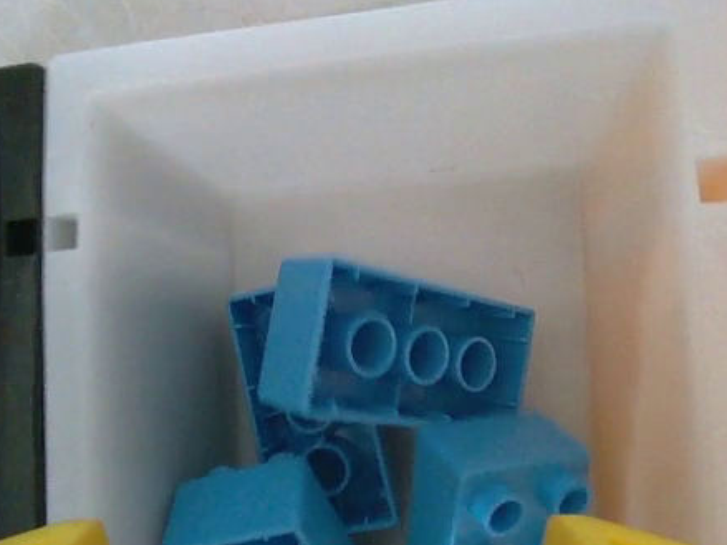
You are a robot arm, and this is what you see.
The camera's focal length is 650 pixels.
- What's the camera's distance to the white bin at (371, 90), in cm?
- Approximately 12.8 cm
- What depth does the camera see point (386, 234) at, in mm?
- Approximately 187 mm
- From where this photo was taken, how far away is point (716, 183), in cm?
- Approximately 10.5 cm
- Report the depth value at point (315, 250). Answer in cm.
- Approximately 18.8 cm
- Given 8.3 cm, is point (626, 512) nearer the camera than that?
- No
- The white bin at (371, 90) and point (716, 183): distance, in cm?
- Approximately 6.2 cm
